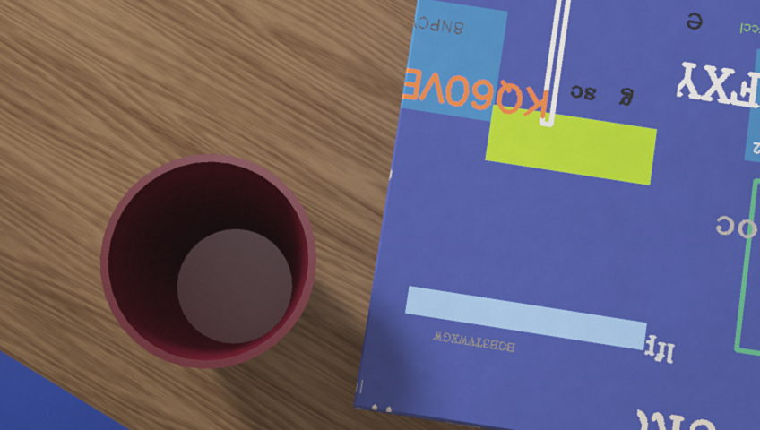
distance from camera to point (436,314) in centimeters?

~53.0 centimetres

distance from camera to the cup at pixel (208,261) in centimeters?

~58.5 centimetres

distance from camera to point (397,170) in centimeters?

~54.0 centimetres

